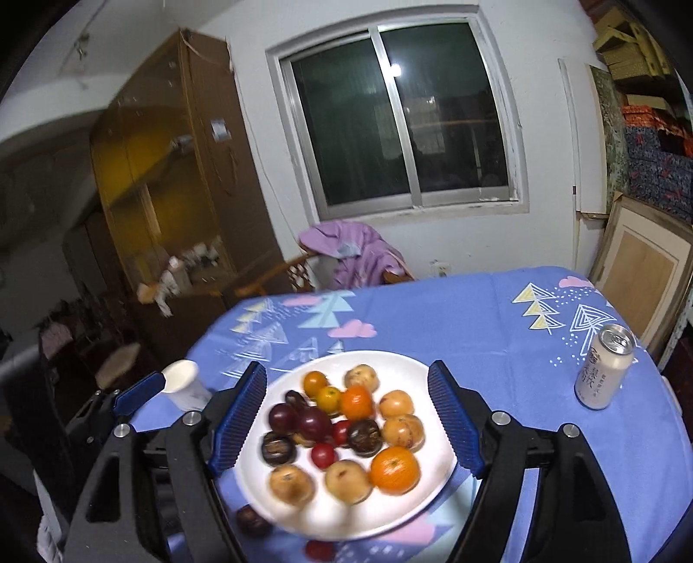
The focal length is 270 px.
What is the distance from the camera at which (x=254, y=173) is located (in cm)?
128.9

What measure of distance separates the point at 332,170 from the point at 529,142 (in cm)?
107.0

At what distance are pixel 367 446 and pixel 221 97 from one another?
152.5 cm

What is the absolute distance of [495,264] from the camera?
1.23m

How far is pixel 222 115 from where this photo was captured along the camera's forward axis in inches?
39.40

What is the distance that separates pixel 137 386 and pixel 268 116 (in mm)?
1450

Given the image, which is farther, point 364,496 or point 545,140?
point 545,140

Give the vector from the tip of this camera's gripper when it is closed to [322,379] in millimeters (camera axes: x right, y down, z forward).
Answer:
(-35, 72, 205)

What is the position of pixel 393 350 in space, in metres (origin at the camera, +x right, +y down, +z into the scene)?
(0.071, 0.087, 0.412)

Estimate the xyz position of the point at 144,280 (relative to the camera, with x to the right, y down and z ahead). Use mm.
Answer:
(-1448, -108, 1496)

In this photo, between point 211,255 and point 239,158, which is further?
point 211,255

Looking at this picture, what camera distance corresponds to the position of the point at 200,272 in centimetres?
137.6

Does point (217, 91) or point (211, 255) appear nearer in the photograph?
point (217, 91)

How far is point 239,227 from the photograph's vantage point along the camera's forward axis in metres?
1.21

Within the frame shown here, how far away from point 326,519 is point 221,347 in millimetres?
438

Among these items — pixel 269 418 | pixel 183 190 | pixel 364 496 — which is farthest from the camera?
pixel 183 190

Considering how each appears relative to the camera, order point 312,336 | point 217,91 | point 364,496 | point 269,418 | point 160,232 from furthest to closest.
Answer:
point 160,232
point 217,91
point 312,336
point 269,418
point 364,496

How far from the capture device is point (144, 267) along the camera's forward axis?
1488 millimetres

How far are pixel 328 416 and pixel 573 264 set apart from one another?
153.3 centimetres

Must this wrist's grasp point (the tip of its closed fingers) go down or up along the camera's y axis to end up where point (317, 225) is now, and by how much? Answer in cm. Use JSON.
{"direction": "up", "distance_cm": 35.4}

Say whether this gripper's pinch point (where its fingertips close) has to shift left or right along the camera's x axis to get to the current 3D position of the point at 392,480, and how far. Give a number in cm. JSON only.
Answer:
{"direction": "right", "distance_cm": 3.8}

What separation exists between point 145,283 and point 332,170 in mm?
1450

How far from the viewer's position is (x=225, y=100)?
99.6cm

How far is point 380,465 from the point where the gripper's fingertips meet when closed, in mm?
140

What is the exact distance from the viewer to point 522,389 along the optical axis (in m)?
0.27

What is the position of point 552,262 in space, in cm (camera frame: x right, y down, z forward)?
(109.1, -17.8, 111.6)

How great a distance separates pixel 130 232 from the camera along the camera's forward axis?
140.4 cm
